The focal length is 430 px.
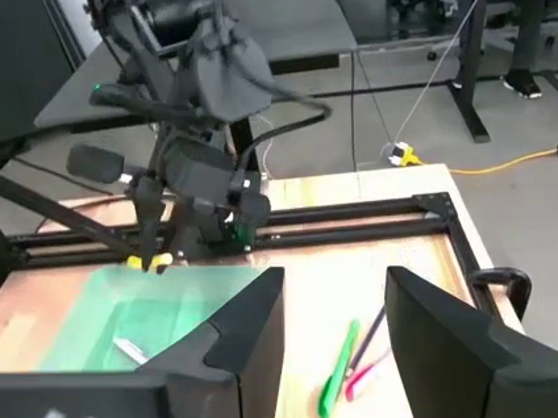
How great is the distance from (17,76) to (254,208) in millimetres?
3106

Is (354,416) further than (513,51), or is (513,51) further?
(513,51)

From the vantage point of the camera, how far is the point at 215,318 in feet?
0.245

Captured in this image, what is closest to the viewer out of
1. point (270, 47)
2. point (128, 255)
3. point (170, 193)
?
point (170, 193)

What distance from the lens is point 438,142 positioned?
249.3cm

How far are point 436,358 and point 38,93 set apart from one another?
3467mm

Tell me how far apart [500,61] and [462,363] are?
12.188ft

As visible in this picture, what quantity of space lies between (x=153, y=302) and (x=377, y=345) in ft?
1.081

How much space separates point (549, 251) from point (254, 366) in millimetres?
2038

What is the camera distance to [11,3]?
280.8 cm

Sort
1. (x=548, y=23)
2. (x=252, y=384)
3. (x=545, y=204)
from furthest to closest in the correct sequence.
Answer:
(x=548, y=23) → (x=545, y=204) → (x=252, y=384)

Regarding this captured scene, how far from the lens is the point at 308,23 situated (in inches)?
43.88

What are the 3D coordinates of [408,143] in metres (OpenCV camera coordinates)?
(0.777, -0.390, 2.521)

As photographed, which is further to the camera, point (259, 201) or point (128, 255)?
point (128, 255)

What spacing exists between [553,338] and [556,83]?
2215 mm

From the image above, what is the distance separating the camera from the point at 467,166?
2.282 meters

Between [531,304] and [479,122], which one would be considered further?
[479,122]

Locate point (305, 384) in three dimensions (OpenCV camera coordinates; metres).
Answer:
(0.033, 0.211, 0.510)

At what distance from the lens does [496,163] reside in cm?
225.9

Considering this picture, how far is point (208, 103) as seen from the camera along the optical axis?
34.1cm

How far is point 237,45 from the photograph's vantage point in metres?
0.341

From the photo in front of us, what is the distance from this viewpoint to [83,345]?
1.884 ft

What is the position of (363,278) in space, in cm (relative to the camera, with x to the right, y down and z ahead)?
(12.6, 10.2, 62.5)
